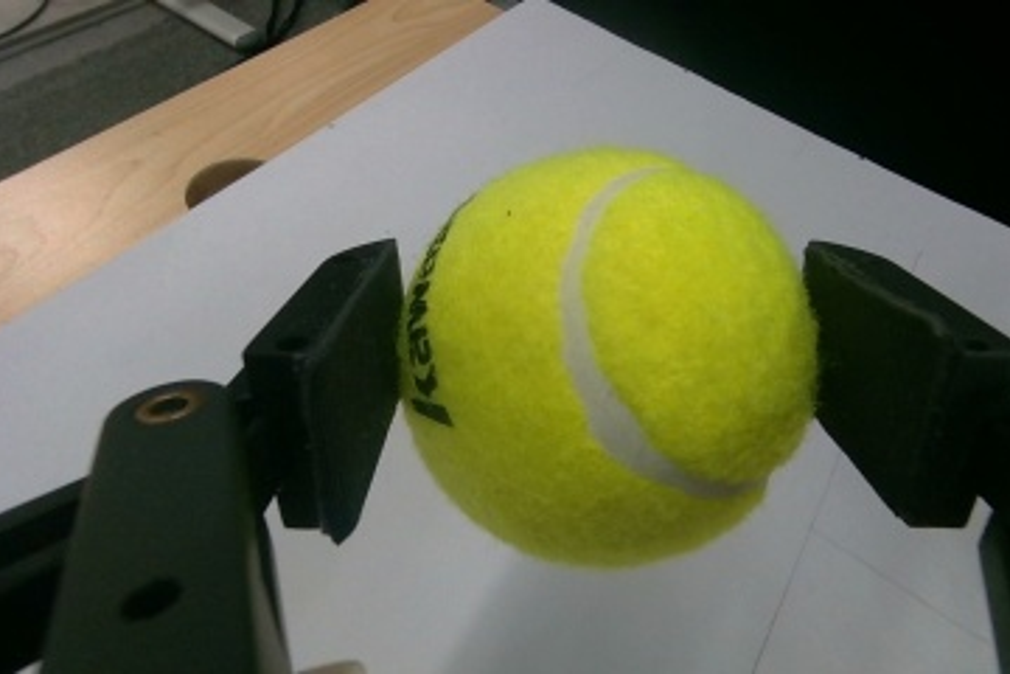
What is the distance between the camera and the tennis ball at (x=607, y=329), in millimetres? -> 83
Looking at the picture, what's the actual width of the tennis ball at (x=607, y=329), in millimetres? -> 66
